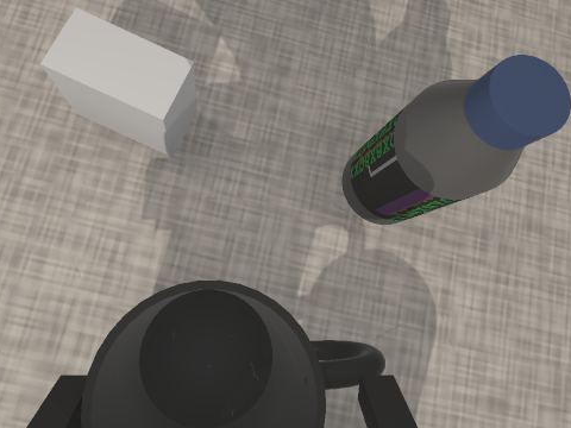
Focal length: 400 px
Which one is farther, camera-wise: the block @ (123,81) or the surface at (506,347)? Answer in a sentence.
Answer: Of the two, the block @ (123,81) and the surface at (506,347), the farther is the surface at (506,347).
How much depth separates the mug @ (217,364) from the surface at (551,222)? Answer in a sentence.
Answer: Relative to the camera, the surface at (551,222) is deeper than the mug @ (217,364) by 6.2 centimeters.
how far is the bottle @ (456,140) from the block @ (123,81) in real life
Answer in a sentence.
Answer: distance from the block @ (123,81) to the bottle @ (456,140) is roughly 14.6 centimeters
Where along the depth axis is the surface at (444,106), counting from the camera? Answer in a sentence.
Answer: The camera sees the surface at (444,106) at a depth of 16.0 centimeters.
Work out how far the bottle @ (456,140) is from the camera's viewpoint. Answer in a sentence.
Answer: The camera is separated from the bottle @ (456,140) by 15.6 centimeters.
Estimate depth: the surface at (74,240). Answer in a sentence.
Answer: The distance from the camera to the surface at (74,240) comes out to 21.1 centimeters.
